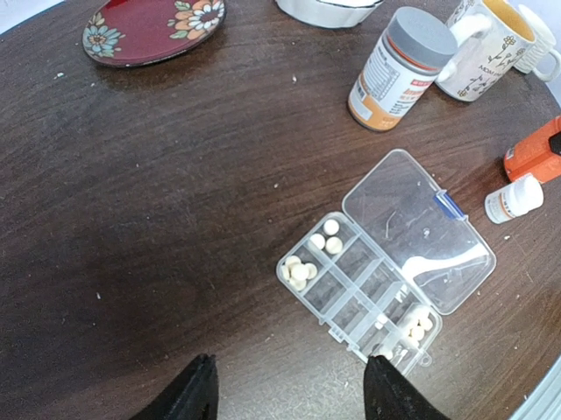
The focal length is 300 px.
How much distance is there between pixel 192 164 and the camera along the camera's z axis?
221 mm

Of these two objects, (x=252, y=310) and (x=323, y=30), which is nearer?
(x=252, y=310)

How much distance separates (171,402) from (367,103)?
0.24m

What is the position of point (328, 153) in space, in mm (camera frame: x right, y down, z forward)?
(33, -55, 243)

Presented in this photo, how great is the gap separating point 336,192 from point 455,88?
19.9 centimetres

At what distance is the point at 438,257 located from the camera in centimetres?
21.1

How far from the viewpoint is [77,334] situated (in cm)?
17.1

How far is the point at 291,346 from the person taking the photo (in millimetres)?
197

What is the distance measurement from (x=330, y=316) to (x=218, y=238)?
0.323ft

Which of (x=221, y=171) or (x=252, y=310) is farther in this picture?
(x=221, y=171)

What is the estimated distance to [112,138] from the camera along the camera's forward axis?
216 millimetres

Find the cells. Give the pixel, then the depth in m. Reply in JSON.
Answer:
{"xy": [354, 263], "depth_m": 0.218}

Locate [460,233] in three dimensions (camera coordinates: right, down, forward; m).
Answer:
(0.135, 0.011, 0.205)

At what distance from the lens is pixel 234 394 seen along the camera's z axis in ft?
0.59

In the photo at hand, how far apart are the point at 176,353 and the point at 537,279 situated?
0.37 m

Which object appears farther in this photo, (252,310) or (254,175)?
(254,175)

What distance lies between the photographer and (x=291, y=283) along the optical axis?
0.20 meters

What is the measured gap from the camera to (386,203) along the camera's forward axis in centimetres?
21.7
